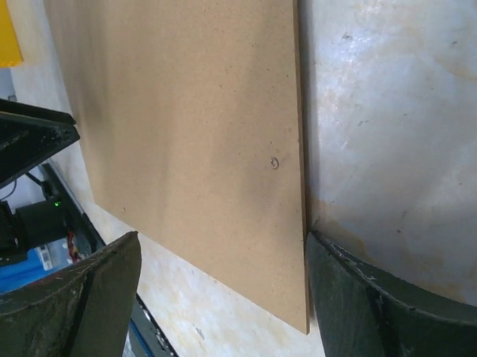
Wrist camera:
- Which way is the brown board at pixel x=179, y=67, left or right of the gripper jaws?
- Left
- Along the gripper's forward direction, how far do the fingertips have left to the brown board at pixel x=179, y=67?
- 0.092 metres
